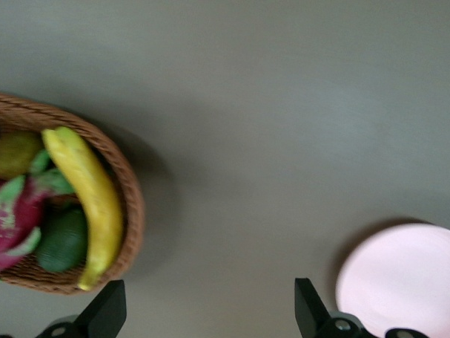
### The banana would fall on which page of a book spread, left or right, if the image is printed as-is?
left

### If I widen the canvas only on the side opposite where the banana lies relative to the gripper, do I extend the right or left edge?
right

